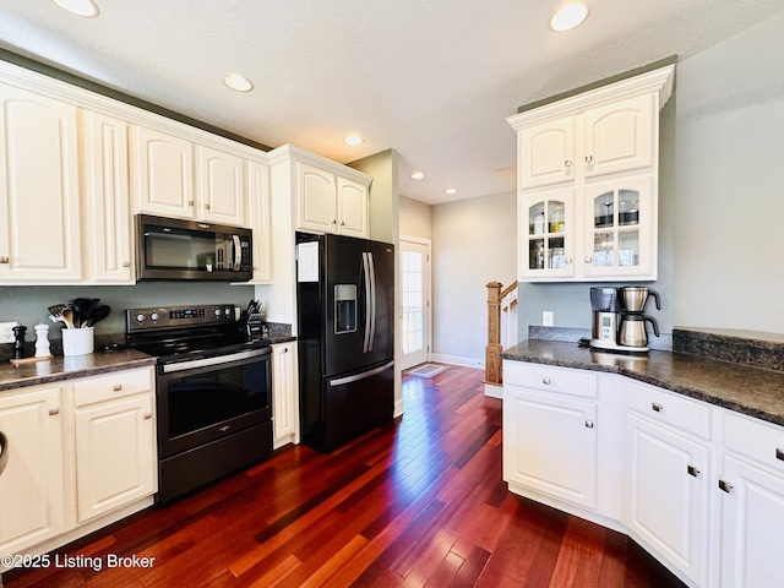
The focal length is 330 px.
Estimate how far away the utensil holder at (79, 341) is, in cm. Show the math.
Edges: (62, 341), (94, 341)
Real size ≈ 19.4 cm
Apparent size = 94 - 62 = 32 px
Distance = focal length * real size / apparent size = 330 * 19.4 / 32 = 200.1 cm
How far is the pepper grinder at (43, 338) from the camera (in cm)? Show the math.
Edges: (42, 323), (43, 358)
Real size ≈ 20.2 cm
Apparent size = sqrt((43 - 42)^2 + (358 - 323)^2) = 35 px
Distance = focal length * real size / apparent size = 330 * 20.2 / 35 = 190.5 cm
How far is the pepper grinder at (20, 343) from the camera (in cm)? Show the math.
Edges: (19, 324), (19, 359)
Real size ≈ 19.9 cm
Apparent size = 359 - 324 = 35 px
Distance = focal length * real size / apparent size = 330 * 19.9 / 35 = 187.6 cm
